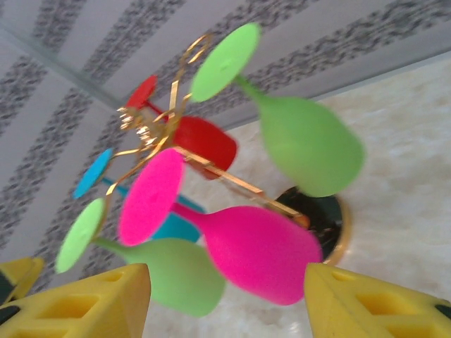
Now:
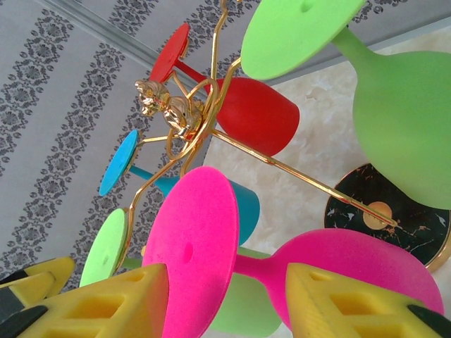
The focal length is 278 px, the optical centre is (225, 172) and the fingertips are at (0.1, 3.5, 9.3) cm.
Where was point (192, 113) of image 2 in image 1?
[157, 130]
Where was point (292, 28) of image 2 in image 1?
[217, 77]
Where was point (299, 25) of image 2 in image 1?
[220, 76]
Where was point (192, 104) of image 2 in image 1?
[157, 126]
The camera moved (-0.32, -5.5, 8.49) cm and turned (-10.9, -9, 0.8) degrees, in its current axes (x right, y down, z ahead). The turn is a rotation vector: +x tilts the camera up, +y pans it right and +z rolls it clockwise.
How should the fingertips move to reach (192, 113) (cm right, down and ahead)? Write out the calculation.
In image 1: (157, 130)
Lens distortion: small
Without the rotation = (157, 130) rotated by (10.9, 9, -0.8) degrees = (199, 76)
Parallax in y = 76 - 113 = -37 px
Pixels from centre = 76 - 172 = -96 px
Depth = (focal length · move down - pixels from centre · move ahead) / parallax = (278 · (-5.5) - (-96) · 8.49) / (-37) = (-1529 - (-815.04)) / (-37) = -713.96 / (-37) = 19.3 cm
Right of the camera = (x - centre x) · depth / focal length = (192 - 225) · 19.3 / 278 = -2.3 cm
Down from the camera = (y - centre y) · depth / focal length = (113 - 172) · 19.3 / 278 = -4.1 cm
From the fingertips = (right, down, depth) - fingertips = (-2.3, -4.1, 19.3) - (0.1, 3.5, 9.3) = (-2.4, -7.6, 10.0) cm
Between the fingers? no
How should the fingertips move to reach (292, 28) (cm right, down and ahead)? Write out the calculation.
In image 1: (217, 77)
Lens distortion: small
Without the rotation = (217, 77) rotated by (10.9, 9, -0.8) degrees = (260, 12)
Parallax in x = 260 - 292 = -32 px
Pixels from centre = 260 - 225 = 35 px
Depth = (focal length · move right - pixels from centre · move ahead) / parallax = (278 · (-0.32) - 35 · 8.49) / (-32) = (-88.96 - 297.15) / (-32) = -386.11 / (-32) = 12.1 cm
Right of the camera = (x - centre x) · depth / focal length = (292 - 225) · 12.1 / 278 = 2.9 cm
Down from the camera = (y - centre y) · depth / focal length = (28 - 172) · 12.1 / 278 = -6.3 cm
From the fingertips = (right, down, depth) - fingertips = (2.9, -6.3, 12.1) - (0.1, 3.5, 9.3) = (2.8, -9.8, 2.8) cm
Between the fingers? no
